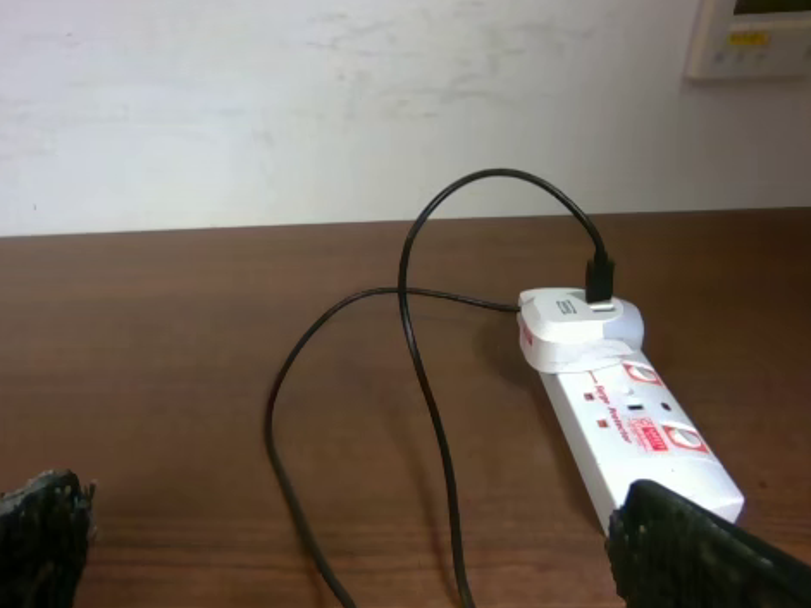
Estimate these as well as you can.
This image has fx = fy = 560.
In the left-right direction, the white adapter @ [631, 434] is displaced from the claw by 14.4 cm to the right.
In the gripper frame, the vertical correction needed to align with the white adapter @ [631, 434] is 11.7 cm down.
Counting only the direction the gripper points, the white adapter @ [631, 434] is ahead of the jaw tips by 16.8 cm.
